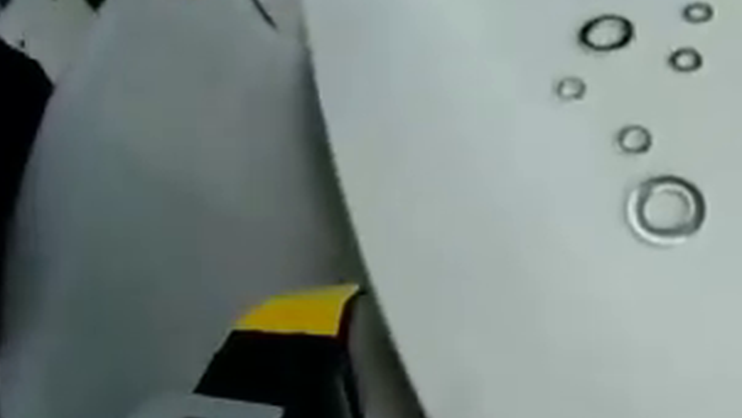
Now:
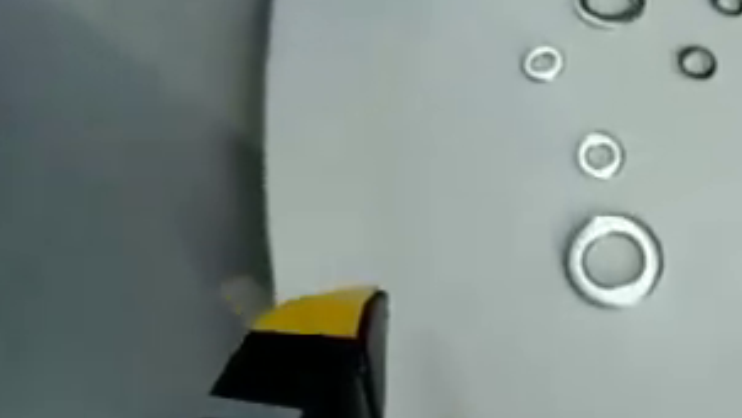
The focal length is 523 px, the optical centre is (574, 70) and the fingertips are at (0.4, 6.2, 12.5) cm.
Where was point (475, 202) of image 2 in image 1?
[543, 199]
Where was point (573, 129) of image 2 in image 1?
[605, 128]
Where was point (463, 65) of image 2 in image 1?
[503, 107]
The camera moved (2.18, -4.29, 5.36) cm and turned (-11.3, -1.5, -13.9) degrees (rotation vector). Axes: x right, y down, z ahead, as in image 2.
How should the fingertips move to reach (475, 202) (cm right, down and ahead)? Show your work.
In image 1: (543, 199)
Lens distortion: small
Without the rotation = (543, 199) rotated by (11.3, 1.5, 13.9) degrees = (540, 85)
Parallax in y = 85 − 202 = -117 px
Pixels from centre = 85 − 70 = 15 px
Depth = (focal length × move down − pixels from centre × move ahead) ÷ parallax = (523 × (-4.29) − 15 × 5.36) ÷ (-117) = (-2243.67 − 80.4) ÷ (-117) = -2324.07 ÷ (-117) = 19.9 cm
Right of the camera ≈ -3.9 cm
Down from the camera ≈ 5.2 cm
Offset = (right, down, depth) − fingertips = (-3.9, 5.2, 19.9) − (0.4, 6.2, 12.5) = (-4.3, -1.0, 7.4) cm
Would the fingertips close on that exact spot? no
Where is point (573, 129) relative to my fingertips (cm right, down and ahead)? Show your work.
In image 1: (605, 128)
Lens distortion: small
Without the rotation = (605, 128) rotated by (11.3, 1.5, 13.9) degrees = (616, 33)
Parallax in y = 33 − 129 = -96 px
Pixels from centre = 33 − 70 = -37 px
Depth = (focal length × move down − pixels from centre × move ahead) ÷ parallax = (523 × (-4.29) − (-37) × 5.36) ÷ (-96) = (-2243.67 − (-198.32)) ÷ (-96) = -2045.35 ÷ (-96) = 21.3 cm
Right of the camera = (x − centre x) × depth ÷ focal length = (573 − 574) × 21.3 ÷ 523 = 0.0 cm
Down from the camera = (y − centre y) × depth ÷ focal length = (129 − 70) × 21.3 ÷ 523 = 2.4 cm
Offset = (right, down, depth) − fingertips = (0.0, 2.4, 21.3) − (0.4, 6.2, 12.5) = (-0.4, -3.8, 8.8) cm
Would the fingertips close on that exact spot? no
